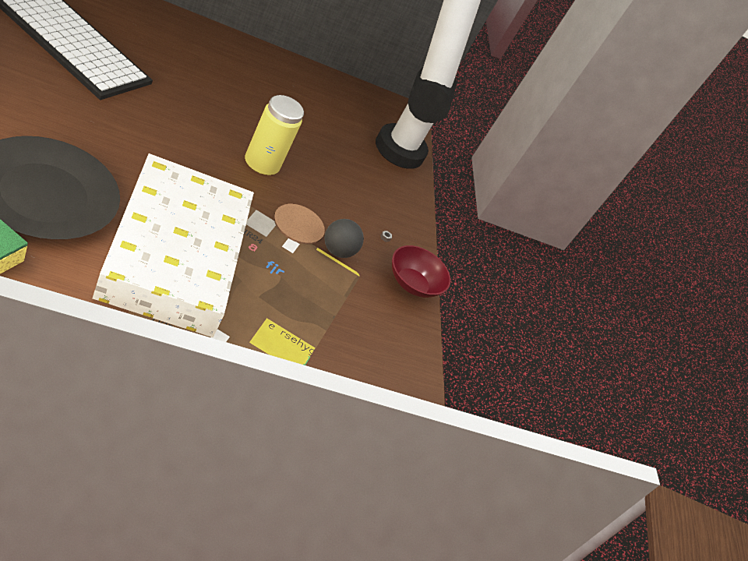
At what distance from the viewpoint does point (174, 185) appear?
1.439m

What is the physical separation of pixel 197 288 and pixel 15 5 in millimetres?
761

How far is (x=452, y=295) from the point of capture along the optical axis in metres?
2.801

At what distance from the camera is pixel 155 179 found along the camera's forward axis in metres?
1.430

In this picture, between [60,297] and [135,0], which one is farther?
[135,0]

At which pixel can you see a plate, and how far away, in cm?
(54, 188), 139.8 cm

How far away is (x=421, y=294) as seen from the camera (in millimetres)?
1565

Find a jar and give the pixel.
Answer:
[274,135]

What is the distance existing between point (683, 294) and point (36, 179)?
2698 millimetres

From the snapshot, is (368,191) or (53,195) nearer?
(53,195)

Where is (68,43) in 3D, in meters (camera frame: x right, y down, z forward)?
(-0.584, -0.454, 1.641)

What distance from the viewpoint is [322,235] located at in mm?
1600

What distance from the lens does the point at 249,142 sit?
1.700m

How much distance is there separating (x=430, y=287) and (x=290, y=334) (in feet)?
1.109

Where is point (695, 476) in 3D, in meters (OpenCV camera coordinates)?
(1.019, 0.621, 2.717)

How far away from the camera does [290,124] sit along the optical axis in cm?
157.1

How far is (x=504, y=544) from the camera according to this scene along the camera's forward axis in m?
0.993

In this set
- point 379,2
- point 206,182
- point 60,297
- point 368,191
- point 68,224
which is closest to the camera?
point 60,297

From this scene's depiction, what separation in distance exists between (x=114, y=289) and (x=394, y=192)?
0.704 m
